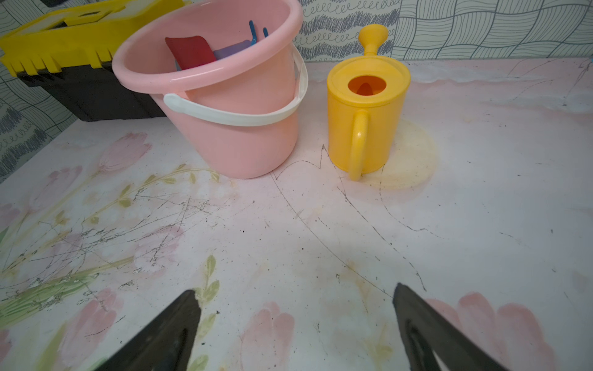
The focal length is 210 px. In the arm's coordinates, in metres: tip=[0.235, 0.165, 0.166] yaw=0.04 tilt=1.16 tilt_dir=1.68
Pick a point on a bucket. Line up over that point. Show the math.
Bucket: at (229, 102)
Spot straight below the gripper: (316, 336)
Offset right in the picture ≈ -0.066 m
Offset up in the picture ≈ 0.167 m
Picture right, in the arm's axes = (cos(yaw), sin(yaw)) = (cos(0.04), sin(0.04)) = (0.999, 0.040)
Picture up, in the arm's axes = (-sin(yaw), cos(yaw)) = (-0.040, 0.999)
Move = offset right · picture right + offset up · picture up = -0.066 · (0.999, 0.040) + 0.167 · (-0.040, 0.999) = (-0.073, 0.164) m
Goal = tip + move = (0.235, 0.165) + (-0.073, 0.164) = (0.162, 0.329) m
Distance to move = √((-0.073)² + 0.164²) = 0.180 m
Lined up before moving (within 0.02 m)? 0.180 ≥ 0.02, so no
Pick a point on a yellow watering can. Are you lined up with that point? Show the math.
Yellow watering can: at (367, 80)
Spot straight below the gripper: (316, 336)
Offset right in the picture ≈ 0.084 m
Offset up in the picture ≈ 0.226 m
Picture right, in the arm's axes = (cos(yaw), sin(yaw)) = (cos(0.04), sin(0.04)) = (0.999, 0.040)
Picture up, in the arm's axes = (-sin(yaw), cos(yaw)) = (-0.040, 0.999)
Move = offset right · picture right + offset up · picture up = 0.084 · (0.999, 0.040) + 0.226 · (-0.040, 0.999) = (0.075, 0.229) m
Goal = tip + move = (0.235, 0.165) + (0.075, 0.229) = (0.310, 0.394) m
Distance to move = √(0.075² + 0.229²) = 0.241 m
Lined up (within 0.02 m)? 0.241 ≥ 0.02, so no
